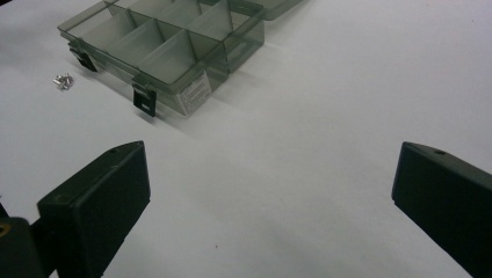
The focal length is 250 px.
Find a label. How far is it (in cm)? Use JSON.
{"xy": [194, 95], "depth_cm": 22.2}
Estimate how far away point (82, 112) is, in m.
0.255
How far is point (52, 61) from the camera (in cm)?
31.5
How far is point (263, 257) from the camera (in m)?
0.158
